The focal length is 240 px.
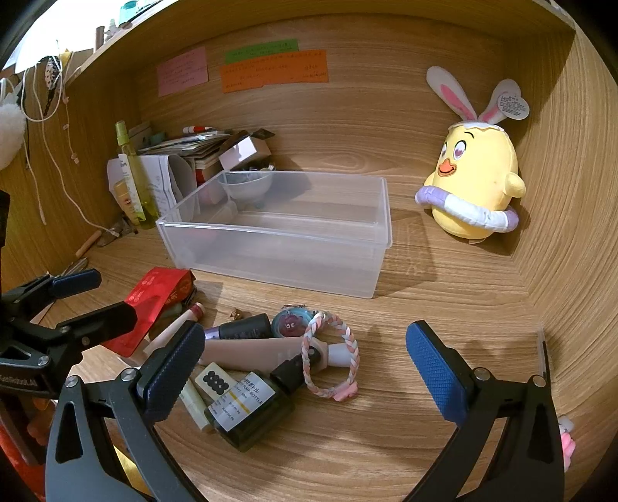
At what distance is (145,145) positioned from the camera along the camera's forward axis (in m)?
0.41

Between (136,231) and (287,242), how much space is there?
1.172 feet

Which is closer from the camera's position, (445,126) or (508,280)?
(508,280)

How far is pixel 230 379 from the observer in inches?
6.34

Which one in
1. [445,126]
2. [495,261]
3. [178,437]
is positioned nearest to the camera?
[178,437]

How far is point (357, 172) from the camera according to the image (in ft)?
1.37

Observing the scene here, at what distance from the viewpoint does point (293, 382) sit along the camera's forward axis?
0.15 meters

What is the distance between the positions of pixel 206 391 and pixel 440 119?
1.588 ft

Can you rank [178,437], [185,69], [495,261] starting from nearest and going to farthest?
[178,437] → [495,261] → [185,69]

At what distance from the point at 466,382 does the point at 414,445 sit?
0.12 meters

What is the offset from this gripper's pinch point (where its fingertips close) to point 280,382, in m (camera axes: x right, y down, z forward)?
(-0.018, 0.050, 0.019)

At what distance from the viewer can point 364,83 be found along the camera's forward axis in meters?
0.31

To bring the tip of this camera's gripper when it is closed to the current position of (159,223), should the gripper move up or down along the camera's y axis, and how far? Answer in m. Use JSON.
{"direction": "up", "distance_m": 0.075}

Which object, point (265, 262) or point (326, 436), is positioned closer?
point (326, 436)

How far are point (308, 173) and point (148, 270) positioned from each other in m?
0.28

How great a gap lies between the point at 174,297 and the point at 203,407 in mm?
118

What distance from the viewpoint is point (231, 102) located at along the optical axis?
0.38 m

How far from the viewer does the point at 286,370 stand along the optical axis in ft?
0.51

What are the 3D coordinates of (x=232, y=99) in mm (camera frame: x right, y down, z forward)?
(-142, -306, 378)

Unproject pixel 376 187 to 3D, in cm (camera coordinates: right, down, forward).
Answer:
(10.0, -9.6, 31.2)

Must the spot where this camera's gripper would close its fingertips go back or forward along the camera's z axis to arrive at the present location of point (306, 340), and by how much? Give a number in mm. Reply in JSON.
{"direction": "forward", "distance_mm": 26}

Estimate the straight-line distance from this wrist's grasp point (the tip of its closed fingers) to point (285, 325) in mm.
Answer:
78

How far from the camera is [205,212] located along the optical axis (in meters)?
0.33

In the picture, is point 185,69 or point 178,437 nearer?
point 178,437

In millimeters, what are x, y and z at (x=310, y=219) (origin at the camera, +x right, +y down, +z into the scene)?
(9, -57, 366)

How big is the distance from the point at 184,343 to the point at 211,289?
187 millimetres

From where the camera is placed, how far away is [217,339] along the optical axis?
0.18m
